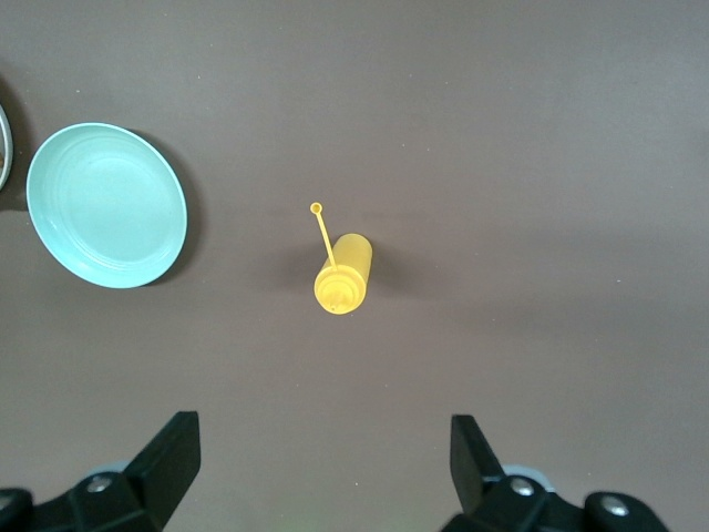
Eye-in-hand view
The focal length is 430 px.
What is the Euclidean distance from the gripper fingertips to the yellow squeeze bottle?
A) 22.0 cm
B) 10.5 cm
A) 22.0 cm
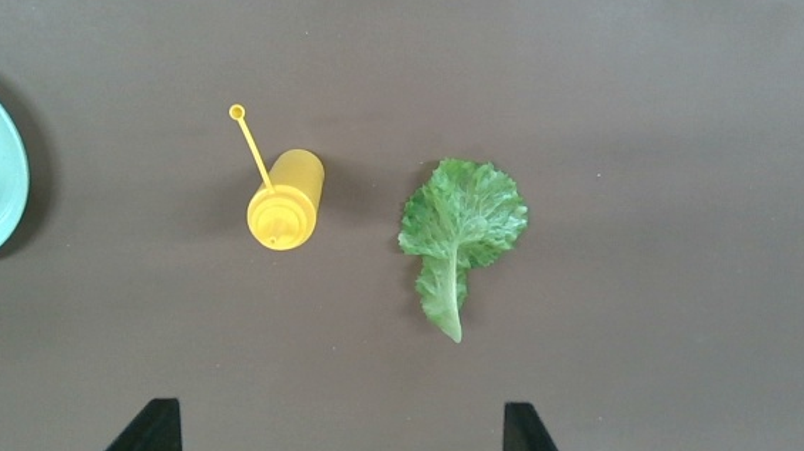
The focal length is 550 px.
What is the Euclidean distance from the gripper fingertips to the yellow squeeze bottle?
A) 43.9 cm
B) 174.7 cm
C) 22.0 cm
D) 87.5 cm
C) 22.0 cm
